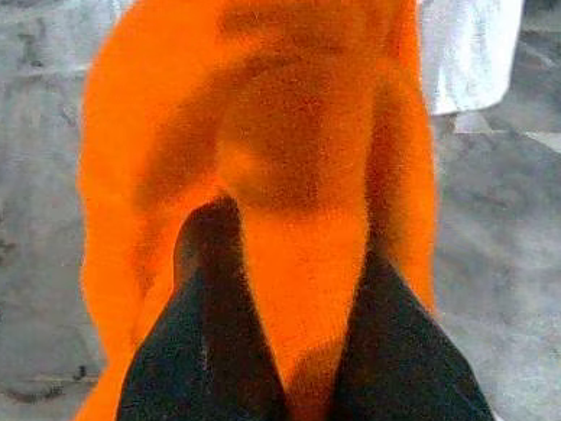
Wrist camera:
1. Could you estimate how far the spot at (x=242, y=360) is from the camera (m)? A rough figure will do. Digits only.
0.06
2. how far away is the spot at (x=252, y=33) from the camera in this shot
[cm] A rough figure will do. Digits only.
8
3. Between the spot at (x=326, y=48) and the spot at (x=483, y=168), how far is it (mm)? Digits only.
985
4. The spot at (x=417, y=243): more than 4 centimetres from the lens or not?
Yep.
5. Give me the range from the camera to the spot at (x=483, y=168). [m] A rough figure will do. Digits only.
1.00
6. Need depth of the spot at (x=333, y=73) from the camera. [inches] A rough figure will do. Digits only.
3
